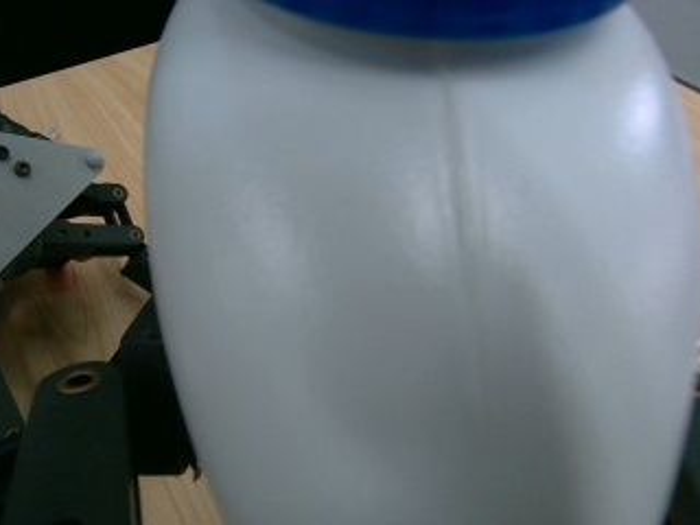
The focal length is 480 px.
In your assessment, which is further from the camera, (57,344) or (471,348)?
(57,344)

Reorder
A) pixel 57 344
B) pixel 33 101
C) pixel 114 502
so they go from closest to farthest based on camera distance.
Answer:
pixel 114 502 → pixel 57 344 → pixel 33 101

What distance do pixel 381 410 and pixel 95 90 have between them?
403 mm

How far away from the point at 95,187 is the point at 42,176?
0.245 feet

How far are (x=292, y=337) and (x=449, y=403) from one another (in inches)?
0.80

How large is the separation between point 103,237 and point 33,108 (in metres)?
0.217

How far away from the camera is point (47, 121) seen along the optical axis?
0.339 m

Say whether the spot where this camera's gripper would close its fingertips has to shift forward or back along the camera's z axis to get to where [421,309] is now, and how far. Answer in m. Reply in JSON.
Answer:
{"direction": "back", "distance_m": 0.055}

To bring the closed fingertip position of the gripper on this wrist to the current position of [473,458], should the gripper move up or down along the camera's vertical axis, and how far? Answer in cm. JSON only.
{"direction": "down", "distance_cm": 1.7}

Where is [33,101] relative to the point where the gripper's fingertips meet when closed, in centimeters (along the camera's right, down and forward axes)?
(-24.7, -13.3, 23.8)

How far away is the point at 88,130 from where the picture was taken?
335mm

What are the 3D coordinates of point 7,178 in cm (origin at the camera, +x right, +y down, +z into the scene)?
(-10.6, -2.6, 13.7)

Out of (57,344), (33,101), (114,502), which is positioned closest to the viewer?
(114,502)

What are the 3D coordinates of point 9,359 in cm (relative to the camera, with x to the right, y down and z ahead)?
(-17.2, 5.0, 22.5)

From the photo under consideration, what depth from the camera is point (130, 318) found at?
0.246 meters

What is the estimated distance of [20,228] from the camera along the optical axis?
137 mm

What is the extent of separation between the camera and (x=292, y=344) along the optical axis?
0.058m

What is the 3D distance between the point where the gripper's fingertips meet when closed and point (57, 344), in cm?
19.4

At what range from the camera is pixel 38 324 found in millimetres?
237

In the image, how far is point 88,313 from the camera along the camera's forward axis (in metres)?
0.244

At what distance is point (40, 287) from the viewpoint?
0.250 m

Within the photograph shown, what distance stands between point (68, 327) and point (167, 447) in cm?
20.3

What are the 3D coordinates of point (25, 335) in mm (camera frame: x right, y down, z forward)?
(-170, 39, 233)

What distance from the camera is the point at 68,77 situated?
371 millimetres

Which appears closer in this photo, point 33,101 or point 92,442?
point 92,442

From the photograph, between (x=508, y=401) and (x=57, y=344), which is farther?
(x=57, y=344)

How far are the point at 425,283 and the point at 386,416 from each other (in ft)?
0.054
